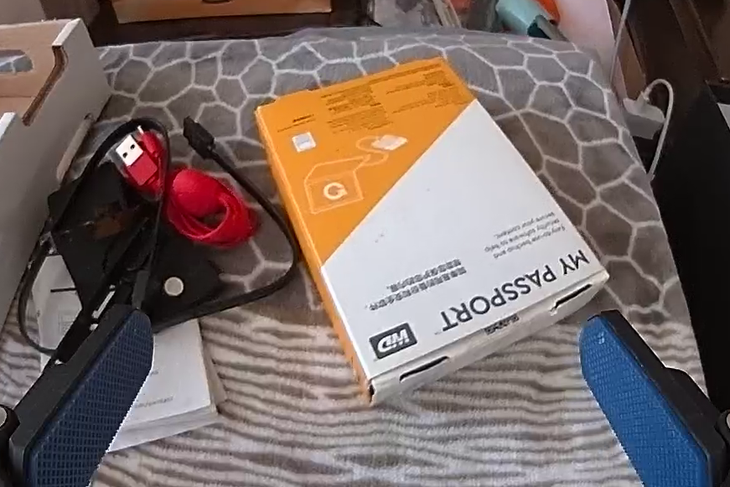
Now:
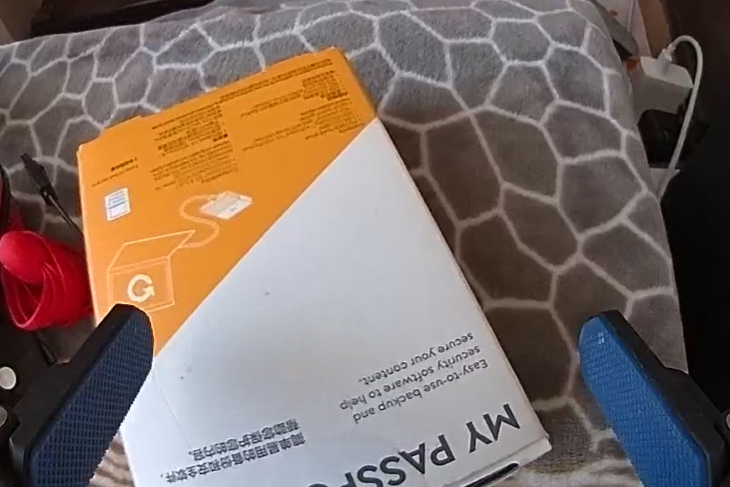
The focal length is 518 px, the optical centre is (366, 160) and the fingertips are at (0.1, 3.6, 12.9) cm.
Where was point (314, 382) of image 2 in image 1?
[467, 238]
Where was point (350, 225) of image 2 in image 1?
[472, 154]
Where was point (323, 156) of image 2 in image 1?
[447, 117]
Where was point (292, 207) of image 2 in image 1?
[434, 144]
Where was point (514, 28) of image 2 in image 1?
[540, 61]
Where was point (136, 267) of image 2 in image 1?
[328, 178]
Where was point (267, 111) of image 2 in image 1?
[404, 91]
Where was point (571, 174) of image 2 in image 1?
[587, 152]
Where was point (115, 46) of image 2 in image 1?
[235, 53]
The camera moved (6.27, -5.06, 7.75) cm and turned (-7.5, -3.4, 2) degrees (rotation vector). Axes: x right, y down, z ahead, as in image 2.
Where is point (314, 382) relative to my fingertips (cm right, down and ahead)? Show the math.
Same point in image 1: (467, 238)
Lens distortion: large, but it has little effect on this depth
Without the rotation = (467, 238) rotated by (7.5, 3.4, -2) degrees = (500, 166)
Shift in y = 166 - 382 = -216 px
Pixels from centre = 166 - 160 = 6 px
Depth = (focal length · move down - pixels from centre · move ahead) / shift = (518 · (-5.06) - 6 · 7.75) / (-216) = (-2621.08 - 46.5) / (-216) = -2667.58 / (-216) = 12.3 cm
Right of the camera ≈ -1.3 cm
Down from the camera ≈ 5.7 cm
From the fingertips = (right, down, depth) - fingertips = (-1.3, 5.7, 12.3) - (0.1, 3.6, 12.9) = (-1.4, 2.1, -0.6) cm
If I closed now, would that point be between the fingertips? no
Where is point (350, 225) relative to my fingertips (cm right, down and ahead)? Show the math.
Same point in image 1: (472, 154)
Lens distortion: small
Without the rotation = (472, 154) rotated by (7.5, 3.4, -2) degrees = (504, 81)
Shift in x = 504 - 350 = 154 px
Pixels from centre = 504 - 366 = 138 px
Depth = (focal length · move right - pixels from centre · move ahead) / shift = (518 · 6.27 - 138 · 7.75) / 154 = (3247.86 - 1069.5) / 154 = 2178.36 / 154 = 14.1 cm
Right of the camera = (x - centre x) · depth / focal length = (350 - 366) · 14.1 / 518 = -0.4 cm
Down from the camera = (y - centre y) · depth / focal length = (225 - 160) · 14.1 / 518 = 1.8 cm
From the fingertips = (right, down, depth) - fingertips = (-0.4, 1.8, 14.1) - (0.1, 3.6, 12.9) = (-0.5, -1.8, 1.2) cm
If I closed now, would that point be between the fingertips? no
